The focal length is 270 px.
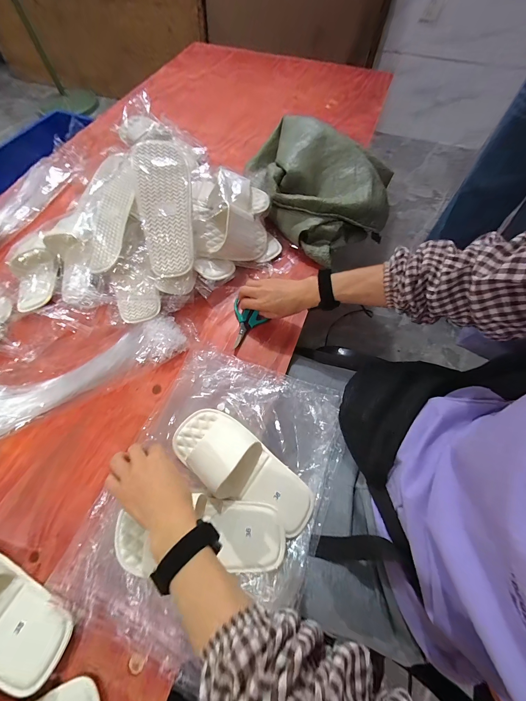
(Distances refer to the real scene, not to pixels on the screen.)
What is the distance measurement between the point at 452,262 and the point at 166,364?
0.47 m

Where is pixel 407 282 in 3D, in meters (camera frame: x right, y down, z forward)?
(0.193, -0.094, 0.364)

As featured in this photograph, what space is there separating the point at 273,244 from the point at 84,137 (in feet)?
2.45

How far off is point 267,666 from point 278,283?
0.45m

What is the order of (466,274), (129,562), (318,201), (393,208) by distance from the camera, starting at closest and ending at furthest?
(466,274), (129,562), (318,201), (393,208)

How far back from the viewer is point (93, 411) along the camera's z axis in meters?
0.46

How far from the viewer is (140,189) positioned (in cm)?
48.3

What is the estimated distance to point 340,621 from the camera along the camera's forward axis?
0.36 metres

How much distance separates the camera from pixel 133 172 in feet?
1.59

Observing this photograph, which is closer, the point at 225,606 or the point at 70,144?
the point at 225,606

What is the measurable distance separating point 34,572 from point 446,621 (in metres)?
0.51

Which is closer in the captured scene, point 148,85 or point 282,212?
point 282,212

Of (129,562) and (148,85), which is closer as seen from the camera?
(129,562)

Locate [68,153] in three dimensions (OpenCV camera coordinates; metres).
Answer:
(-0.590, -0.598, 0.753)

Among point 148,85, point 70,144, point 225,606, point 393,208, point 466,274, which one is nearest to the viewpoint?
point 225,606

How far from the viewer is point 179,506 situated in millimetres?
309

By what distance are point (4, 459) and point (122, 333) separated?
271 millimetres

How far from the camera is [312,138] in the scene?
1.903ft

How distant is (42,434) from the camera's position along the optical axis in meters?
0.45

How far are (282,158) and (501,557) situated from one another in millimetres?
715

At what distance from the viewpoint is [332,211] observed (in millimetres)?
588

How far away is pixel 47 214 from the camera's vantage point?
0.66 m

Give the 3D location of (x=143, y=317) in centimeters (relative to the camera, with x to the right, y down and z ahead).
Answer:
(-23.2, -6.7, 50.6)
